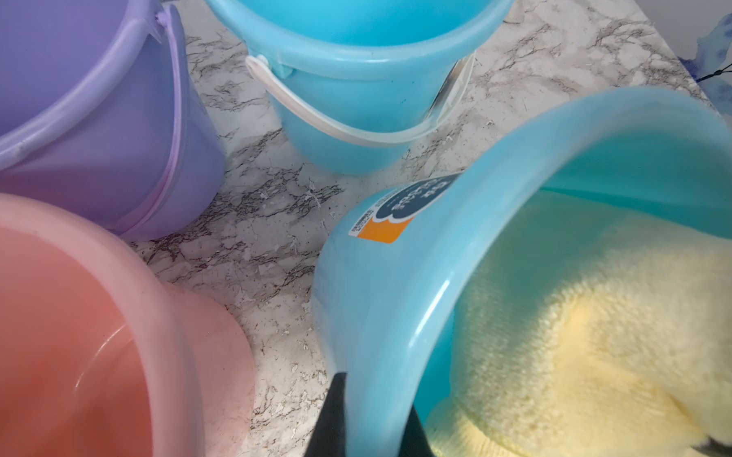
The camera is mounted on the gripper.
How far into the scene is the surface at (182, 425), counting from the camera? The depth is 3.7 inches.
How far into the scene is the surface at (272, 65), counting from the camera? The depth is 5.8 inches.
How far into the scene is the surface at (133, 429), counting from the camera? The depth is 9.2 inches.
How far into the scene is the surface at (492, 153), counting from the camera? The depth is 2.7 inches.
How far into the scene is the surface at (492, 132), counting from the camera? The depth is 14.0 inches.
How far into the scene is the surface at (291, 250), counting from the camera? The depth is 11.4 inches.
